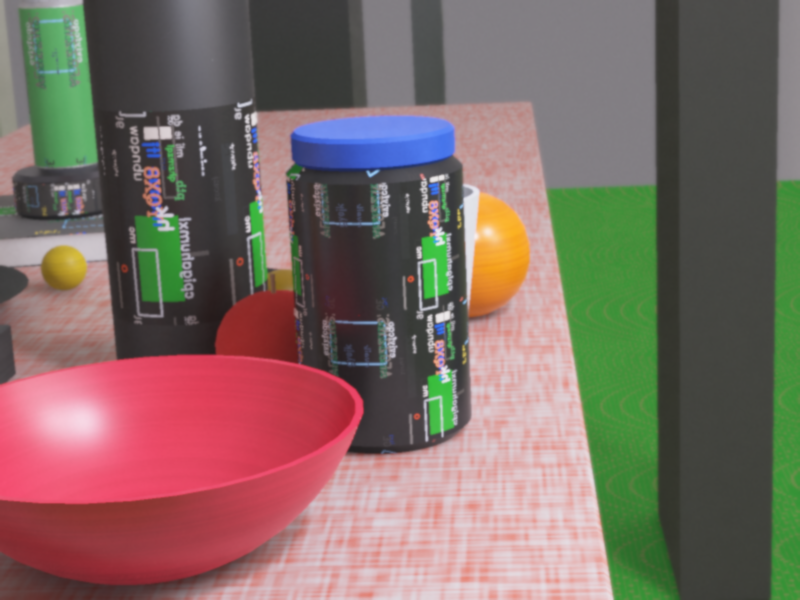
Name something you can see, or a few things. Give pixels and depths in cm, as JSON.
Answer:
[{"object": "can", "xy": [56, 194], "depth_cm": 122.3}, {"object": "jar", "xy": [383, 273], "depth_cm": 71.8}]

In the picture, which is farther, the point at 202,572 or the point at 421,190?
the point at 421,190

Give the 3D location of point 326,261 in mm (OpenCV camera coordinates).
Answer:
(-34, -18, 723)

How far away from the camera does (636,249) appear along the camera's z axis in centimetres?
432.0

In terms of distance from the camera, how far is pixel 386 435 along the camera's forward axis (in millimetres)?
737

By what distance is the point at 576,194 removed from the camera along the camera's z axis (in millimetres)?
5143

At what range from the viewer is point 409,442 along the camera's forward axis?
2.426 ft

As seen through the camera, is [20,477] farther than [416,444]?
No

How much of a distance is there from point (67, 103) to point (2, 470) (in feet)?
1.971

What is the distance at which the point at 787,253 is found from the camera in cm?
418.9

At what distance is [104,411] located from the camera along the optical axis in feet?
2.353

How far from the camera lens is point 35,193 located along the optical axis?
122.6 centimetres

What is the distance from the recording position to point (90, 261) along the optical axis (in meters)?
1.186

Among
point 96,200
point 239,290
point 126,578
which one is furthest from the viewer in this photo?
point 96,200

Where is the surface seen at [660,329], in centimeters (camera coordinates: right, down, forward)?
(39.1, 4.4, 234.7)

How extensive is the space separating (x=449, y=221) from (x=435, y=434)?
102 mm

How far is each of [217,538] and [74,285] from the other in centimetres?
54.5

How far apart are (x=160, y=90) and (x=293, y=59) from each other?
65.22 inches
